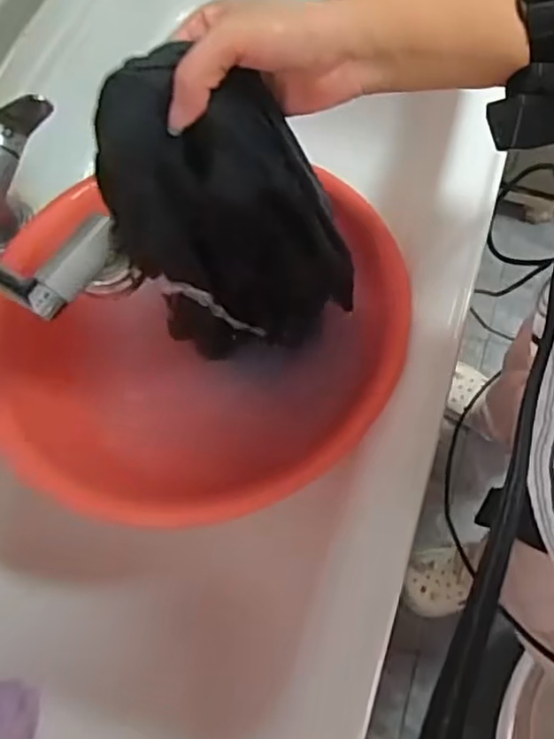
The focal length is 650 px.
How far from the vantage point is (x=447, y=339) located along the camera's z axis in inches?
23.48

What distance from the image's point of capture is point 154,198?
0.38 meters

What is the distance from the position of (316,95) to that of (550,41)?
0.14m

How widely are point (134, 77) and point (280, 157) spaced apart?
95mm

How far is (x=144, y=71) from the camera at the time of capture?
0.33 meters

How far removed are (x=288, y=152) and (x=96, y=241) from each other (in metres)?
0.13

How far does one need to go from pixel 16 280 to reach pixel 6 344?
0.681ft

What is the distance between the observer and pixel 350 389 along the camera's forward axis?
0.63 m

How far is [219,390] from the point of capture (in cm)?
65.0

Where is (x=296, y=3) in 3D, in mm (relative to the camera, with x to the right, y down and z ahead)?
(8, -190, 312)

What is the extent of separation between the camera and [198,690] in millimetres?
571

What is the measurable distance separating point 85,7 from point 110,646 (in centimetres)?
60.9

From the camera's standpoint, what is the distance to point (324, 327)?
646mm

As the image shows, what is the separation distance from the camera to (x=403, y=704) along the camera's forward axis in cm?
136.7

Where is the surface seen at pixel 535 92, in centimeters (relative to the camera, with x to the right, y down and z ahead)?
(14.0, -15.1, 31.6)

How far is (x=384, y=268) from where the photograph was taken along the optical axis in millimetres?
616

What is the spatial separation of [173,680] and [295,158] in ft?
1.35

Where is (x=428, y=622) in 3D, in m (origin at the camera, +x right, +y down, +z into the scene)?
(0.310, 0.479, 1.377)
